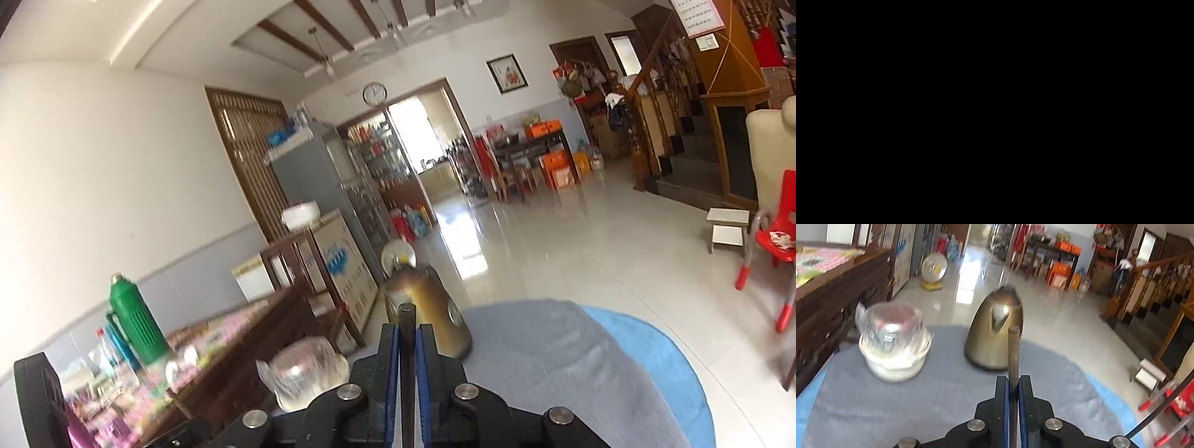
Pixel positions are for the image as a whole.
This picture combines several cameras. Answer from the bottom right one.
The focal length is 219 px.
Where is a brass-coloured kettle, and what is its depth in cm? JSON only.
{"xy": [996, 331], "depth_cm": 53.6}
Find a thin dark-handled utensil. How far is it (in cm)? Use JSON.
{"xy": [1013, 344], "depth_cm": 12.3}
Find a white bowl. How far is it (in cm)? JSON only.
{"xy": [892, 366], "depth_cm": 41.3}
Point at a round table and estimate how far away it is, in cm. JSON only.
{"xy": [842, 424], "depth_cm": 30.5}
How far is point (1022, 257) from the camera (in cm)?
419.0
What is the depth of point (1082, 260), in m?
4.540
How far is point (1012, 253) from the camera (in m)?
4.353
